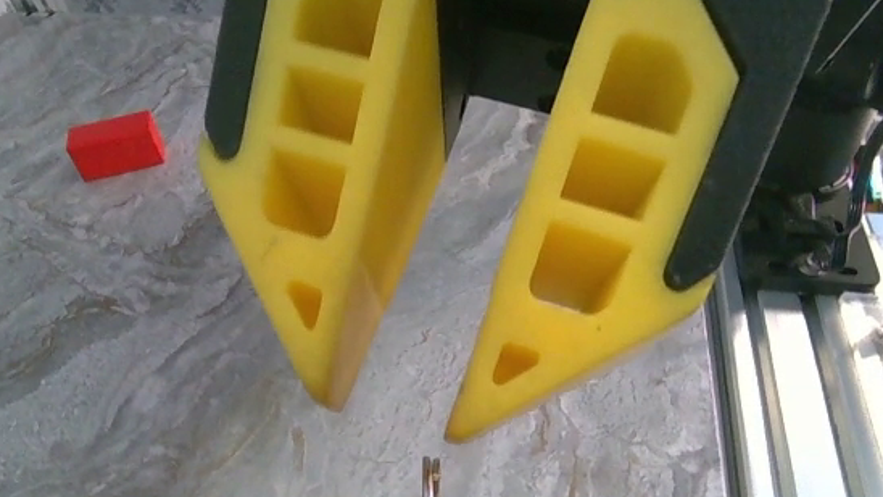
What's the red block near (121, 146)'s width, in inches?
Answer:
1.5 in, roughly.
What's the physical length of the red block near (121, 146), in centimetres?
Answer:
My estimate is 6.3 cm.
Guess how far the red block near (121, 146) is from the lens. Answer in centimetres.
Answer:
I'd estimate 45.4 cm.
